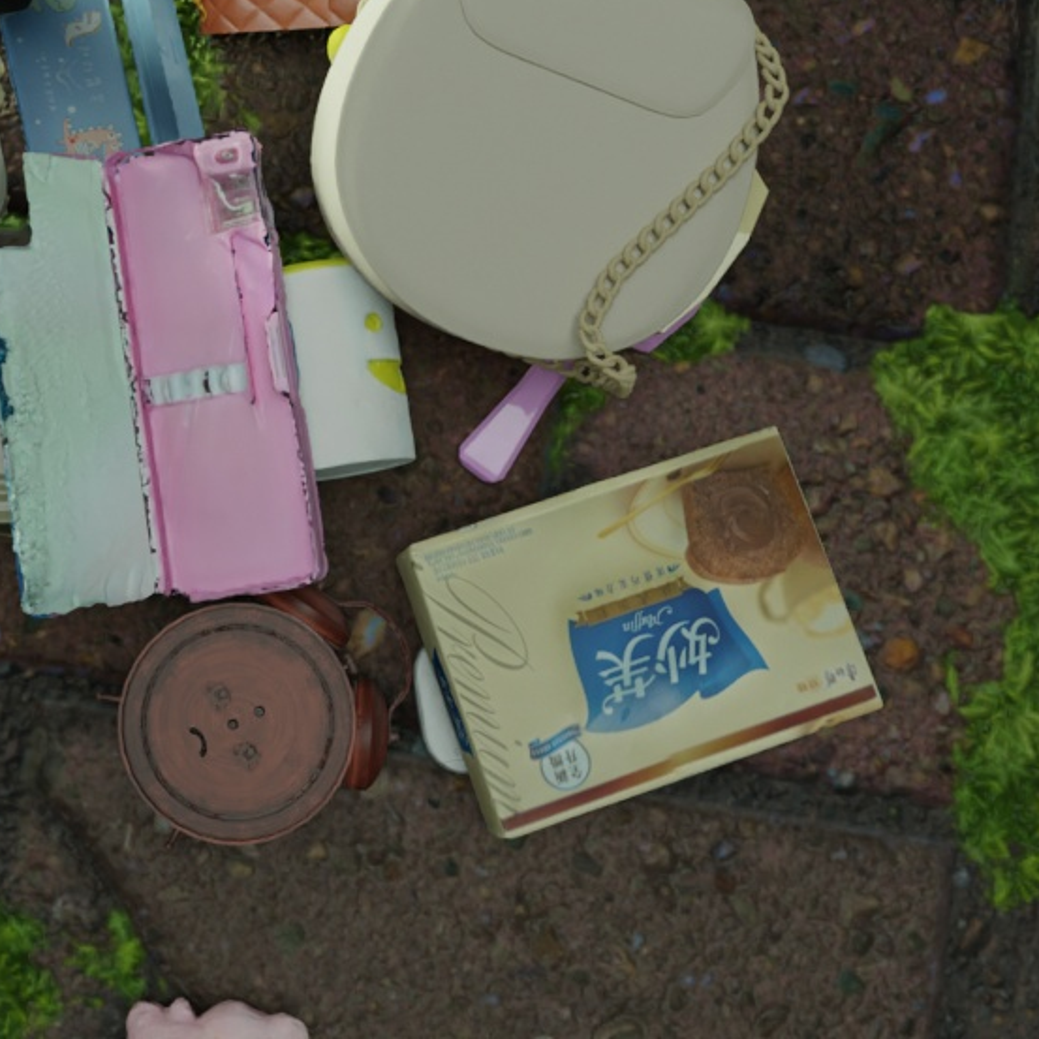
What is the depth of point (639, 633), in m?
0.857
